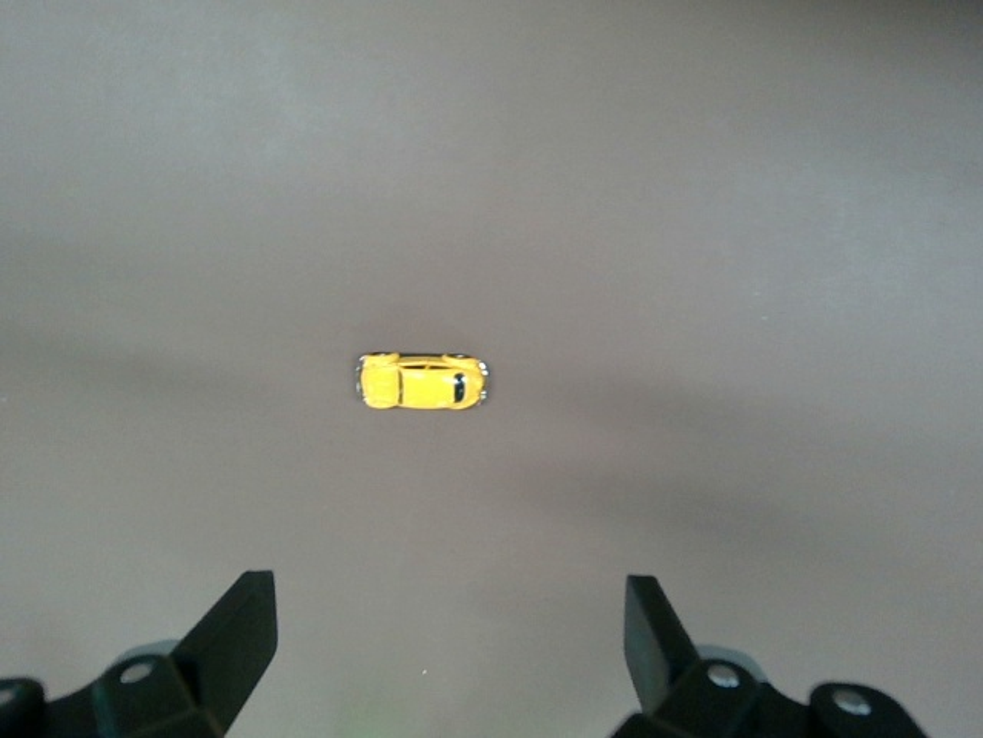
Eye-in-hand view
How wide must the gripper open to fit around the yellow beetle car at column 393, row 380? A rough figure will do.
Around 5 cm.
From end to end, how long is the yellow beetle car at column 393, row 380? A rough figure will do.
Around 11 cm.
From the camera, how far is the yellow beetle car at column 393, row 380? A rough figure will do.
Around 50 cm.
